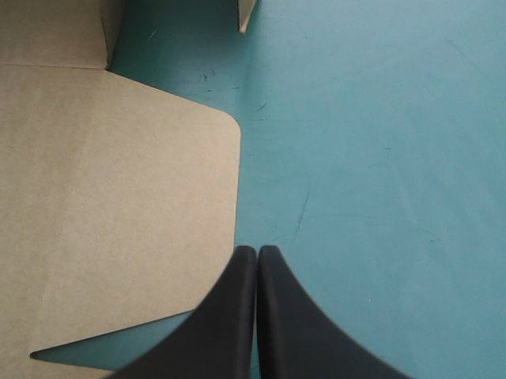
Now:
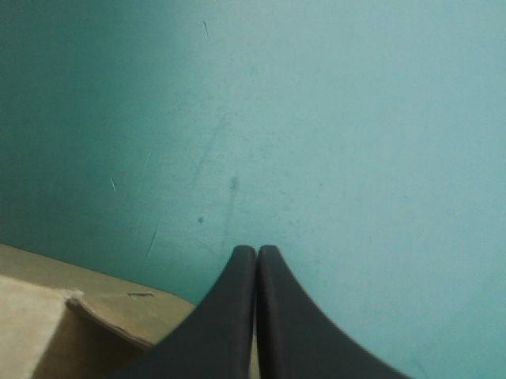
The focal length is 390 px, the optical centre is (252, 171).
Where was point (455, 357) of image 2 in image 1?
[492, 39]
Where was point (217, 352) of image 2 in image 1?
on the gripper
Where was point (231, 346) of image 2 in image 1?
on the gripper
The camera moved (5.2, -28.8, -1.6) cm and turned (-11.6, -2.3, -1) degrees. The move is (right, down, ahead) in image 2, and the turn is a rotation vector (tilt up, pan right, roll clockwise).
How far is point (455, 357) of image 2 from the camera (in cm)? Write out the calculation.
Match in image 1: (492, 39)
Lens distortion: small
With the camera's turn undone = (492, 39) rotated by (11.6, 2.3, 1) degrees = (543, -57)
Shift in y = -57 - 357 = -414 px
Pixels from centre = -57 - 171 = -228 px
Depth = (focal length · move down - pixels from centre · move ahead) / shift = (390 · (-28.8) - (-228) · (-1.6)) / (-414) = (-11232 - 364.8) / (-414) = -11596.8 / (-414) = 28.0 cm
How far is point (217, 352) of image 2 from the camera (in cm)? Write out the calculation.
Match in image 1: it moves with the camera, so can't triangulate
Estimated depth ≈ 6.6 cm
